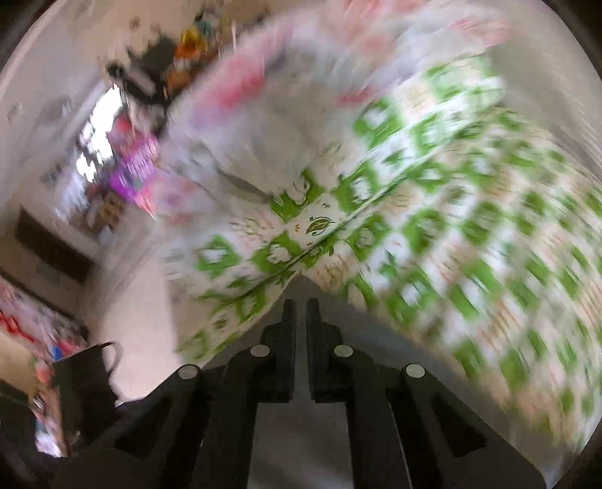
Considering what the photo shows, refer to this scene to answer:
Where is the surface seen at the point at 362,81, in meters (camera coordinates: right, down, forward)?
(0.044, -0.116, 0.126)

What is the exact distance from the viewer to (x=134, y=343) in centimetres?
120.3

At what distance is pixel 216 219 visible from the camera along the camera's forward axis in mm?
170

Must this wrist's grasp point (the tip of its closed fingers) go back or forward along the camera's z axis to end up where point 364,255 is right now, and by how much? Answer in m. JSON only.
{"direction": "forward", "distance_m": 0.061}

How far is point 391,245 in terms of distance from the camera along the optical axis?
179mm

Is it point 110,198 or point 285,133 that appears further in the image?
point 110,198

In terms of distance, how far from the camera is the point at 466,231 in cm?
13.9

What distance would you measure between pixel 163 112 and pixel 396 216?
1890 mm

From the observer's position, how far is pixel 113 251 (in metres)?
2.401

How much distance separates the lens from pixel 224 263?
7.76 inches

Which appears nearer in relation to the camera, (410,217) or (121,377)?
(410,217)

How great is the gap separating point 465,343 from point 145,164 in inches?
78.43

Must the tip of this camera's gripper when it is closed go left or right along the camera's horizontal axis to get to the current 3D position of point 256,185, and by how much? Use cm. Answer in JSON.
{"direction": "left", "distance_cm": 3.2}

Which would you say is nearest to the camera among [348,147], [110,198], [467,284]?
[467,284]

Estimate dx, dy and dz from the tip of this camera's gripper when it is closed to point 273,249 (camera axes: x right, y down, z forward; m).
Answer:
(-0.023, -0.036, 0.068)

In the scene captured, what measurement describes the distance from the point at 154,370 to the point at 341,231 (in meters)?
1.361

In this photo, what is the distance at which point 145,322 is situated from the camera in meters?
1.215

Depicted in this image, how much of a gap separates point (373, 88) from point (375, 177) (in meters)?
0.073

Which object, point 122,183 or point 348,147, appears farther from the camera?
point 122,183

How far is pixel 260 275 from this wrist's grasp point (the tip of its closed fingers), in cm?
8.8

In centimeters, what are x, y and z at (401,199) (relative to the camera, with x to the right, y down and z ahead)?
(8.7, -4.2, 18.1)

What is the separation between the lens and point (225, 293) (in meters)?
0.214

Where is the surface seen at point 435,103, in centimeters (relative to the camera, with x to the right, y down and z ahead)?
(11.9, -12.7, 14.7)

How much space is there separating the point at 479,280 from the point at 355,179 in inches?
4.76

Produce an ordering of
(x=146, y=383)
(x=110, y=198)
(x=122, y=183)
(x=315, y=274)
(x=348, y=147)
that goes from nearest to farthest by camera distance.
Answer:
(x=348, y=147) < (x=315, y=274) < (x=146, y=383) < (x=122, y=183) < (x=110, y=198)

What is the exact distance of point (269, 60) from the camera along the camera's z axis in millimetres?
115

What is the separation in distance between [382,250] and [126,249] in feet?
8.735
